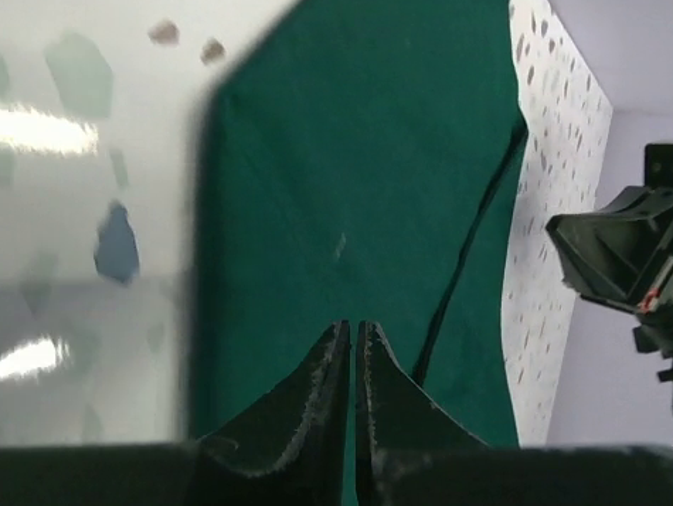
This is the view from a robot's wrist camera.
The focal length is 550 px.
### Guess how far point x=17, y=132 is from the lens. Use a full sentence.
The camera sees point x=17, y=132 at a depth of 120 millimetres.

### need distance point x=578, y=501 to point x=282, y=387
Use a full sentence.
As the crow flies, point x=578, y=501 to point x=282, y=387 is 72 millimetres.

### Depth ordering question: point x=282, y=387 in front of point x=68, y=19 relative to the camera? (Y/N)
Y

### Which is the closer of the two, point x=464, y=367 or point x=578, y=501? Use a full sentence.
In the comparison between point x=464, y=367 and point x=578, y=501, the closer to the camera is point x=578, y=501.

### What's the camera's distance to point x=68, y=251? Use a full sentence.
The estimated depth of point x=68, y=251 from the camera is 135 millimetres.

### So how far is point x=464, y=367 from point x=68, y=19? Use a full sentence.
As the crow flies, point x=464, y=367 to point x=68, y=19 is 315 millimetres.

### Does point x=6, y=430 sit beyond the 60 millimetres mark from the camera? (Y/N)
Y

